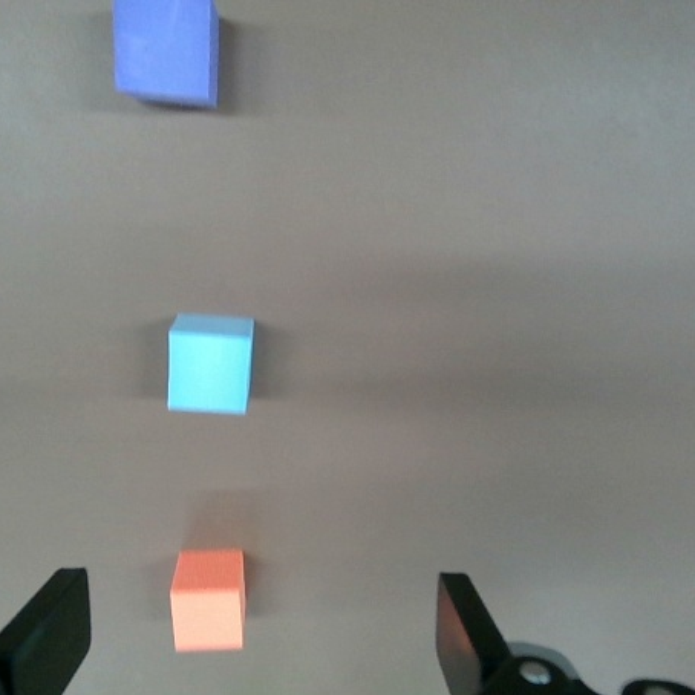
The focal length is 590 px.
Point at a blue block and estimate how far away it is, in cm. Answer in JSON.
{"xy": [167, 39], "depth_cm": 36.7}
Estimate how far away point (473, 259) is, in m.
0.49
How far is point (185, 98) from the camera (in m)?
0.39
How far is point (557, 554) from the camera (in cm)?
59.2
